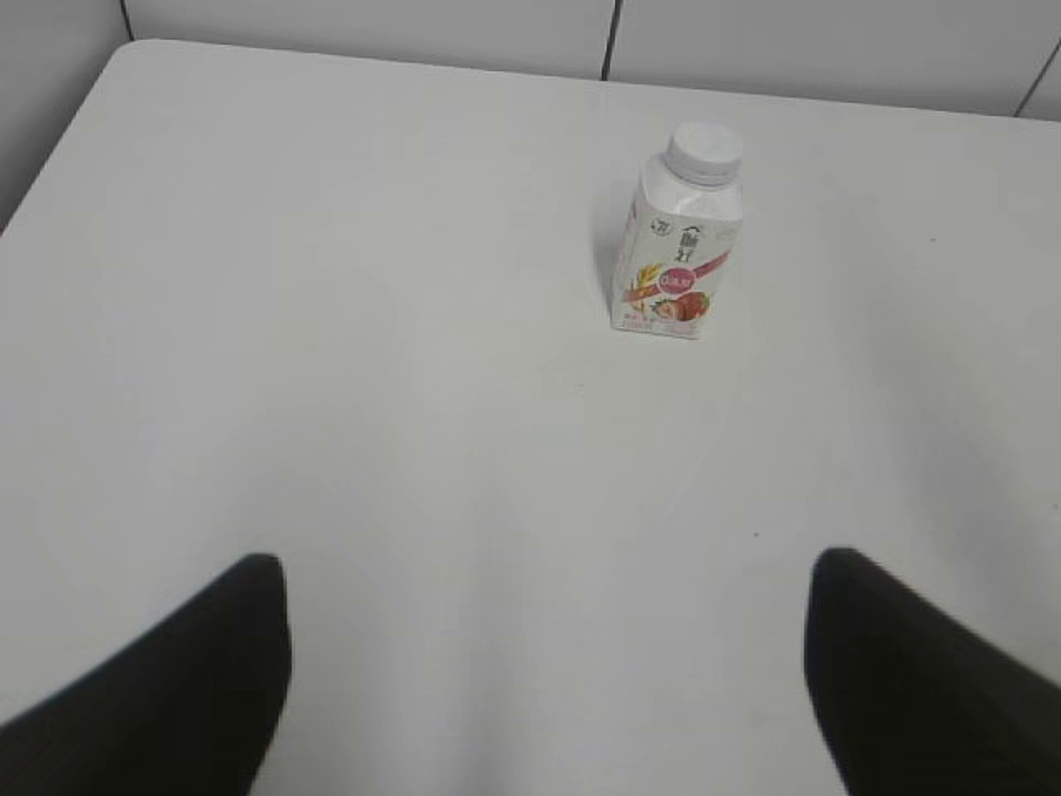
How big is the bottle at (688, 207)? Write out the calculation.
Real span ~ 12.3 cm
Edge pixels: (655, 334), (710, 124)
Span in pixels = sqrt((710 - 655)**2 + (334 - 124)**2) = 217 px
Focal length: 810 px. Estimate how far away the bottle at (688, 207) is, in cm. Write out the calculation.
Depth = focal length * real span / span in pixels = 810 * 12.3 / 217 = 45.9 cm
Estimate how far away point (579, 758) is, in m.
0.33
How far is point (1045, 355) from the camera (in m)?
0.51
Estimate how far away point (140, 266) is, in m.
0.50
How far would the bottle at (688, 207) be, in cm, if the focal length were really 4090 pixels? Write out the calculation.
Depth = focal length * real span / span in pixels = 4090 * 12.3 / 217 = 231.8 cm
